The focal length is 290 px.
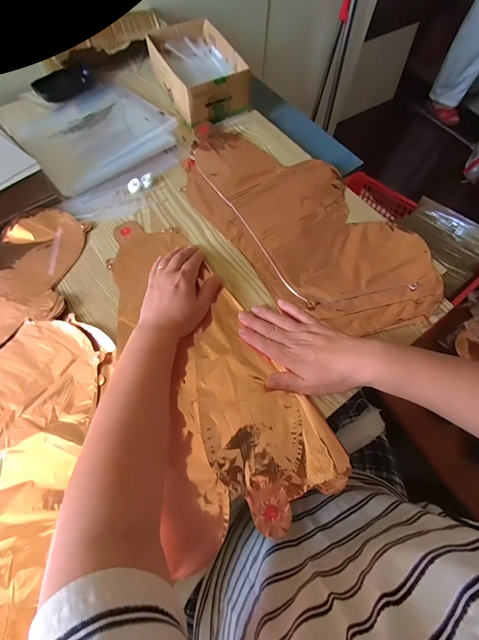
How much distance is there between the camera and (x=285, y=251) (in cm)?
43.8

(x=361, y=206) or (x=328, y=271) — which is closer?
(x=328, y=271)

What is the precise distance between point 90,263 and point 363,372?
0.400 meters

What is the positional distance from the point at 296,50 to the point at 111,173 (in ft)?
2.686

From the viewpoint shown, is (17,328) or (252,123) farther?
(252,123)

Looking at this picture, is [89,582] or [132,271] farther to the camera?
[132,271]

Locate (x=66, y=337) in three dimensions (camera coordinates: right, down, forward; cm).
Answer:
(-22.5, 2.3, 37.7)

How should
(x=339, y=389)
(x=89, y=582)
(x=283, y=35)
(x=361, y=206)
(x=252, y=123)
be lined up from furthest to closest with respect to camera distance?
(x=283, y=35) → (x=252, y=123) → (x=361, y=206) → (x=339, y=389) → (x=89, y=582)

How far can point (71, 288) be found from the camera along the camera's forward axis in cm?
41.5

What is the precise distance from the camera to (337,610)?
20.8 cm

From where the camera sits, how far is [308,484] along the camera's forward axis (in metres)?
0.316

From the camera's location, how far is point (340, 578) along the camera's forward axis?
0.773ft

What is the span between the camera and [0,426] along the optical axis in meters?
0.340

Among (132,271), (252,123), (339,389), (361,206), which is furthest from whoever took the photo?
(252,123)

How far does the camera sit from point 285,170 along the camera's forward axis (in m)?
0.501

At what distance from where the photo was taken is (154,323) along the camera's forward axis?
0.336 metres

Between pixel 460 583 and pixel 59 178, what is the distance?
66.4 cm

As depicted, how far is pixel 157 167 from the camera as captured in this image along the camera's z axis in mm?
505

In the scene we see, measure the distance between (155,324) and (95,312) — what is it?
0.120m

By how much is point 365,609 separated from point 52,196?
61.0cm

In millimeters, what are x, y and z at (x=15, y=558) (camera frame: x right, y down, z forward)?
(-225, 240, 292)

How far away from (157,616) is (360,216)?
514mm

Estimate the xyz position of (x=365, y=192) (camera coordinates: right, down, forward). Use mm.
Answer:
(398, -404, 919)
